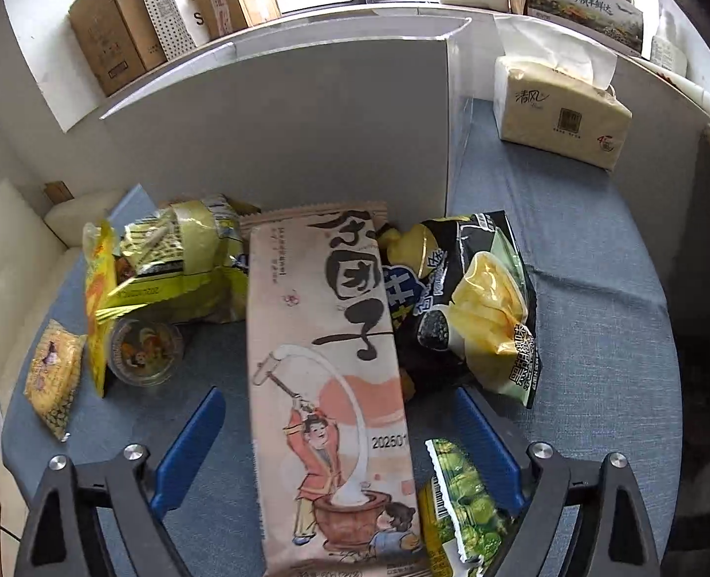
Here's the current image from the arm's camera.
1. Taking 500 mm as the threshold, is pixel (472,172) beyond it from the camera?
no
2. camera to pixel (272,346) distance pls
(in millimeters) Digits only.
110
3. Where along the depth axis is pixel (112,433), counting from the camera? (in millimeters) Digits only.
129
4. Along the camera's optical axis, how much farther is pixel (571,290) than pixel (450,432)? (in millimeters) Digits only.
30
